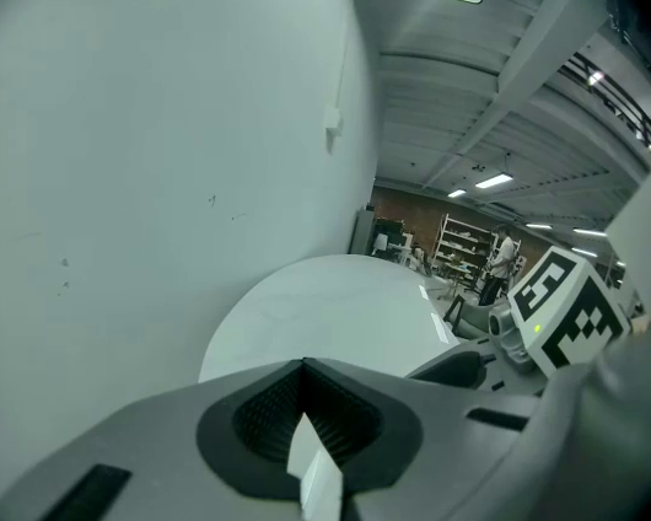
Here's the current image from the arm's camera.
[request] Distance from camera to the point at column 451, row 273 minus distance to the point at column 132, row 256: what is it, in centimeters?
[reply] It's 436.3 cm deeper.
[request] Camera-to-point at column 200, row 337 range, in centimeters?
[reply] Close to 33.8 cm.
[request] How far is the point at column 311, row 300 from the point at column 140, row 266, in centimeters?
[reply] The distance is about 37.4 cm.
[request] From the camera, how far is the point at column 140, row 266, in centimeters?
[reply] That's 19.5 cm.
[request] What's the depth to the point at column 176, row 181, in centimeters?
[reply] That's 22.0 cm.
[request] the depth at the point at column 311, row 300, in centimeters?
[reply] I'd estimate 47.2 cm.
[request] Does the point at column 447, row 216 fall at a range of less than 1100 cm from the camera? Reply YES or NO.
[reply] YES
